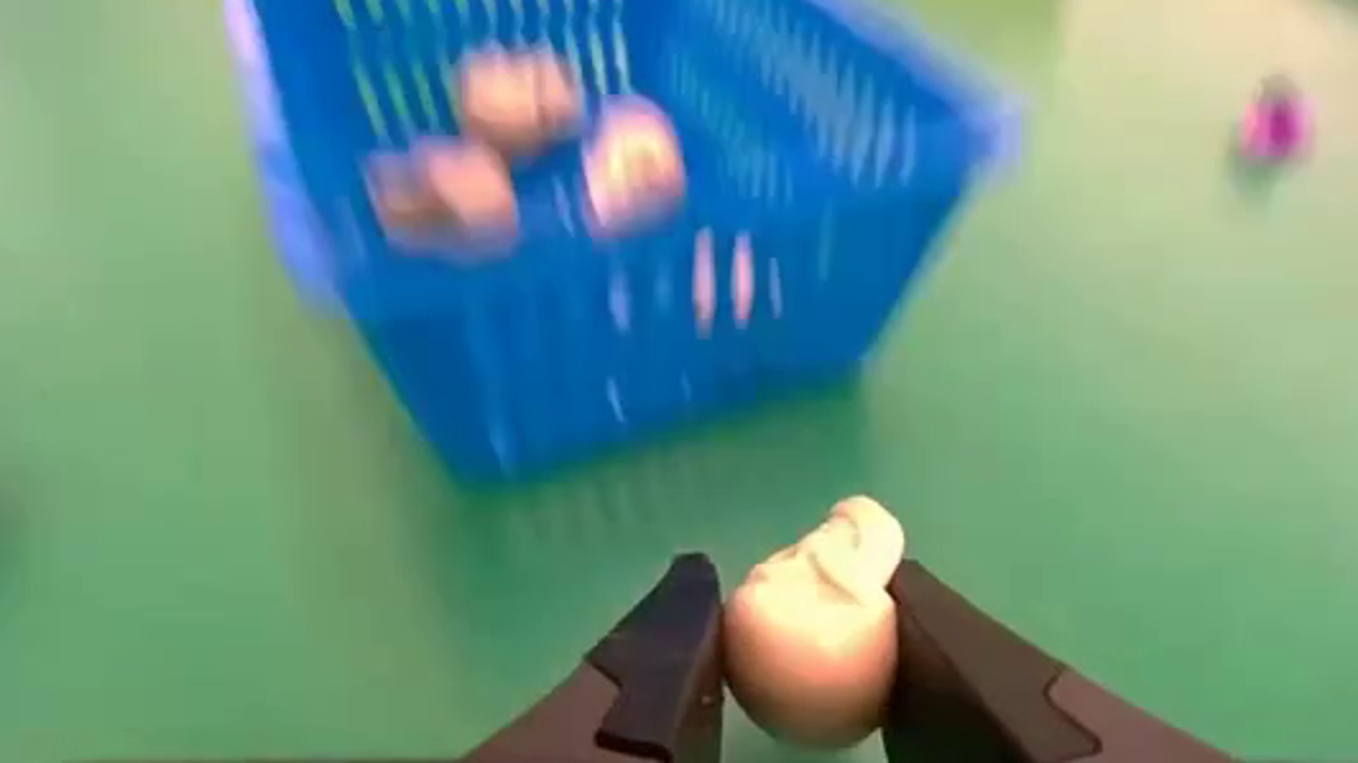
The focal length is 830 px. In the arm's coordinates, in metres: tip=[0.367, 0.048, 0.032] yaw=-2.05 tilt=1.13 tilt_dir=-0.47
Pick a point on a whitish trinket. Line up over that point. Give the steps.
Whitish trinket: pixel (820, 629)
Where the gripper would land: (798, 595)
Gap right in the picture ≈ 0.001 m
Gap up in the picture ≈ -0.014 m
Picture right, in the arm's axes = (cos(yaw), sin(yaw)) = (cos(-2.05), sin(-2.05)) = (-0.461, -0.887)
Picture up, in the arm's axes = (-sin(yaw), cos(yaw)) = (0.887, -0.461)
Move = gap right · picture right + gap up · picture up = 0.001 · (-0.461, -0.887) + (-0.014) · (0.887, -0.461) = (-0.013, 0.006) m
Goal = tip + move = (0.367, 0.048) + (-0.013, 0.006) = (0.354, 0.054) m
Length of the move = √((-0.013)² + 0.006²) = 0.014 m
Lined up before the move (within 0.02 m)? 0.014 < 0.02, so yes
